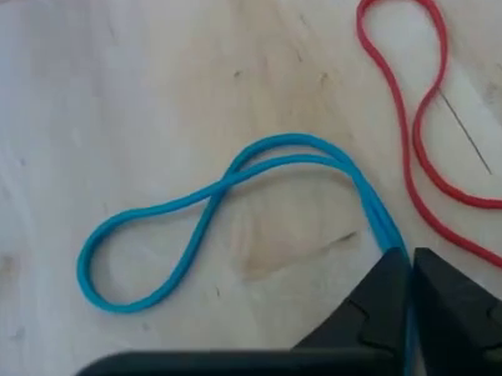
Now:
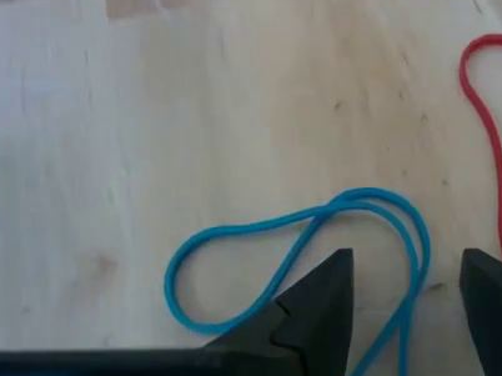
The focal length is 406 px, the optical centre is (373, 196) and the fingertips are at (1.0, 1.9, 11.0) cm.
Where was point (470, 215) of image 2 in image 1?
[376, 164]
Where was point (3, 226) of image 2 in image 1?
out of view
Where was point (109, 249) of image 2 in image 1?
[10, 243]
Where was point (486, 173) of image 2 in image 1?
[388, 122]
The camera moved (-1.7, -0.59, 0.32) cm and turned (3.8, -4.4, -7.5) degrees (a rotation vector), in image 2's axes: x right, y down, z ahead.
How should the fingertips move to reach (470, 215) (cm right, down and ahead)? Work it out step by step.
Same point in image 1: (376, 164)
Lens distortion: small
Without the rotation = (376, 164) rotated by (-3.8, 4.4, 7.5) degrees = (410, 194)
Parallax in x = 410 - 470 = -60 px
Pixels from centre = 410 - 373 = 37 px
Depth = (focal length * move right - pixels from centre * move ahead) / parallax = (406 * (-1.7) - 37 * 0.32) / (-60) = (-690.2 - 11.84) / (-60) = -702.04 / (-60) = 11.7 cm
Right of the camera = (x - centre x) * depth / focal length = (470 - 373) * 11.7 / 406 = 2.8 cm
Down from the camera = (y - centre y) * depth / focal length = (215 - 196) * 11.7 / 406 = 0.5 cm
From the fingertips = (right, down, depth) - fingertips = (2.8, 0.5, 11.7) - (1.0, 1.9, 11.0) = (1.8, -1.4, 0.7) cm
Between the fingers? maybe
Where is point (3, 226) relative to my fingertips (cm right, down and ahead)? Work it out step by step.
Same point in image 1: out of view, so can't triangulate
Estimated depth ≈ 11.2 cm
Right of the camera ≈ -10.4 cm
Down from the camera ≈ 0.8 cm
From the fingertips = (right, down, depth) - fingertips = (-10.4, 0.8, 11.2) - (1.0, 1.9, 11.0) = (-11.4, -1.1, 0.2) cm
Between the fingers? no
